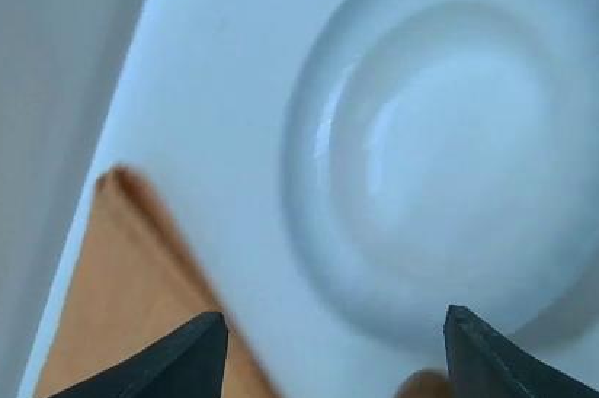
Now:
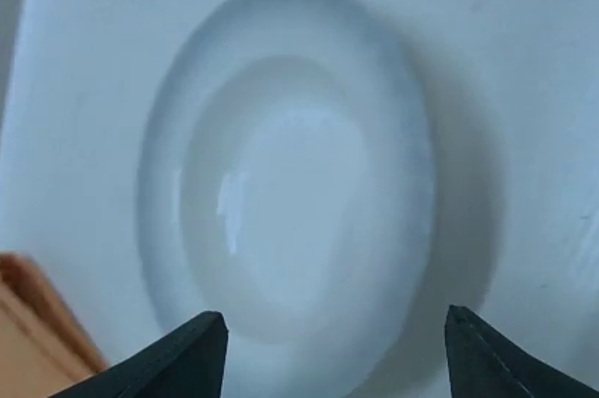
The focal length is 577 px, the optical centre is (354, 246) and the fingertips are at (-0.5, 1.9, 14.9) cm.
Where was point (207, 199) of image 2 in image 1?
[356, 132]
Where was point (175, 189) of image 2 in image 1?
[328, 117]
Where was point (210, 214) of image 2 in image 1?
[357, 147]
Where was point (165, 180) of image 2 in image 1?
[319, 108]
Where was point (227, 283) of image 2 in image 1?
[365, 217]
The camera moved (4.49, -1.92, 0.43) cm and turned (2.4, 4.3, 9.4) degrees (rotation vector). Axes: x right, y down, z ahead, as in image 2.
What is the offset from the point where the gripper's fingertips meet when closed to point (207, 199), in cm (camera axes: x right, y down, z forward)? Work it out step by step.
Same point in image 1: (356, 132)
Lens distortion: small
Corrected for the turn = (356, 132) rotated by (-2.4, -4.3, -9.4) degrees = (296, 161)
Shift in x = 296 − 207 = 89 px
Pixels from centre = 296 − 354 = -58 px
Depth = (focal length × move right − pixels from centre × move ahead) ÷ shift = (577 × 4.49 − (-58) × 0.43) ÷ 89 = (2590.73 − (-24.94)) ÷ 89 = 2615.67 ÷ 89 = 29.4 cm
Right of the camera = (x − centre x) × depth ÷ focal length = (207 − 354) × 29.4 ÷ 577 = -7.5 cm
Down from the camera = (y − centre y) × depth ÷ focal length = (199 − 246) × 29.4 ÷ 577 = -2.4 cm
From the fingertips = (right, down, depth) − fingertips = (-7.5, -2.4, 29.4) − (-0.5, 1.9, 14.9) = (-7.0, -4.3, 14.5) cm
If I closed now, would that point be between the fingertips? no
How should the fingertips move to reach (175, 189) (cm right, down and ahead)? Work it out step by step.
Same point in image 1: (328, 117)
Lens distortion: small
Corrected for the turn = (328, 117) rotated by (-2.4, -4.3, -9.4) degrees = (266, 151)
Shift in x = 266 − 175 = 91 px
Pixels from centre = 266 − 354 = -88 px
Depth = (focal length × move right − pixels from centre × move ahead) ÷ shift = (577 × 4.49 − (-88) × 0.43) ÷ 91 = (2590.73 − (-37.84)) ÷ 91 = 2628.57 ÷ 91 = 28.9 cm
Right of the camera = (x − centre x) × depth ÷ focal length = (175 − 354) × 28.9 ÷ 577 = -9.0 cm
Down from the camera = (y − centre y) × depth ÷ focal length = (189 − 246) × 28.9 ÷ 577 = -2.9 cm
From the fingertips = (right, down, depth) − fingertips = (-9.0, -2.9, 28.9) − (-0.5, 1.9, 14.9) = (-8.5, -4.8, 14.0) cm
If I closed now, would that point be between the fingertips? no
